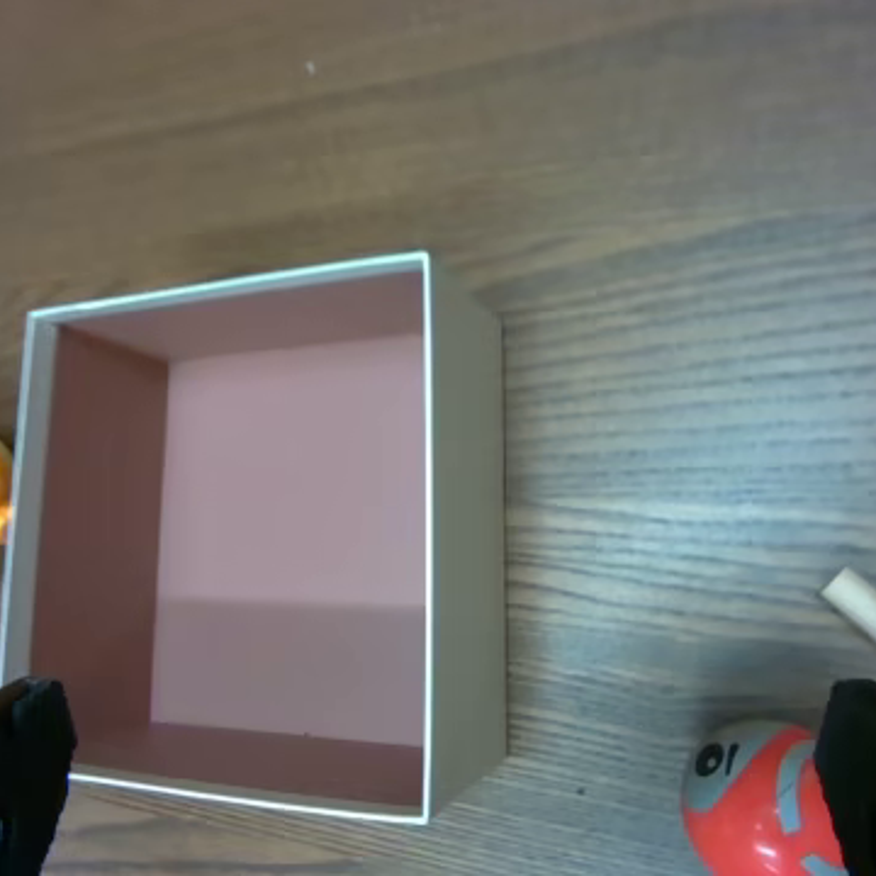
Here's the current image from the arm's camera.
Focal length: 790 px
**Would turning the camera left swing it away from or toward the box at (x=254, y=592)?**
Toward.

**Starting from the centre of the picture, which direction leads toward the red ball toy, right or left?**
Right.

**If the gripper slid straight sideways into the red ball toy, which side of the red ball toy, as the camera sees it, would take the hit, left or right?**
Left.

